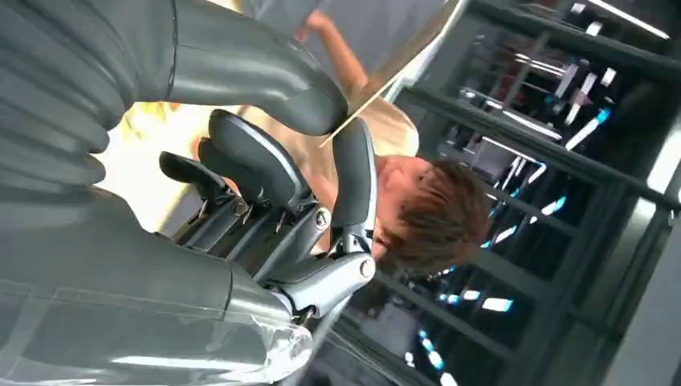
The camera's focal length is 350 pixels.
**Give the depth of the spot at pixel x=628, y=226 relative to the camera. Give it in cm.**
262.0 centimeters.

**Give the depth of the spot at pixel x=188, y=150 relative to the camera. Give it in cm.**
58.1 centimeters.

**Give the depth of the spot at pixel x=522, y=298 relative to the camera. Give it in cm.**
265.3 centimeters.

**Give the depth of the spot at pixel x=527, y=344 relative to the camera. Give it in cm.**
253.7 centimeters.

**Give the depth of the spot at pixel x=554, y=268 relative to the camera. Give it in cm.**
266.7 centimeters.

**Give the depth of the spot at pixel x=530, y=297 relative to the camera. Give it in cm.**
264.0 centimeters.

